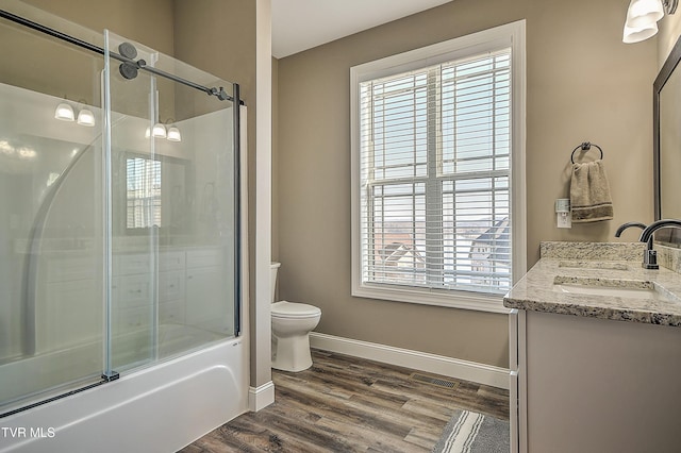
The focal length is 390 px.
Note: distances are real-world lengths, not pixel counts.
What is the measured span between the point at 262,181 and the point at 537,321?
1.71 meters

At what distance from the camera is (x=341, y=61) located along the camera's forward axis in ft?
10.9

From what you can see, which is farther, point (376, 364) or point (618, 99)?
point (376, 364)

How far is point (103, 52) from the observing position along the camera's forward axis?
1.75m

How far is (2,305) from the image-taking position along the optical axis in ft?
5.27

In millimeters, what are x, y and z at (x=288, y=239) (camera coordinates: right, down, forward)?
(-488, 126, 3643)

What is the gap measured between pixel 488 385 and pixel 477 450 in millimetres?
824

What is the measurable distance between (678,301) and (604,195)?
1344 mm

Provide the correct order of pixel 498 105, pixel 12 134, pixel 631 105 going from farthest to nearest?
pixel 498 105 → pixel 631 105 → pixel 12 134

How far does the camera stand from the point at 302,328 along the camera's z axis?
2.88m

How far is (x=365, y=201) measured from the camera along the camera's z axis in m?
3.21

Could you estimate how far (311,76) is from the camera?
3479 millimetres

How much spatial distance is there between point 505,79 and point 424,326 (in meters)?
1.85

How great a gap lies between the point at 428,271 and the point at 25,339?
2399mm

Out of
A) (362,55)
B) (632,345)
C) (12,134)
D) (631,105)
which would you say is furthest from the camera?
(362,55)

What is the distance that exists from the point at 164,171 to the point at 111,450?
1303 mm

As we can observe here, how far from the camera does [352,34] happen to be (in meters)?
3.24

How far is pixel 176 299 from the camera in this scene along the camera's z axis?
2107mm

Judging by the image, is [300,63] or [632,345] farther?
[300,63]

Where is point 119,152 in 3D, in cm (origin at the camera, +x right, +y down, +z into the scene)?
(-105, -35, 183)

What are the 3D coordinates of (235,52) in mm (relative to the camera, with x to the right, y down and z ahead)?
(-660, -1095, 2424)

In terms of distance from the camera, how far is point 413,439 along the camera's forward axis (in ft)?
6.47

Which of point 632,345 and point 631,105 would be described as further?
point 631,105
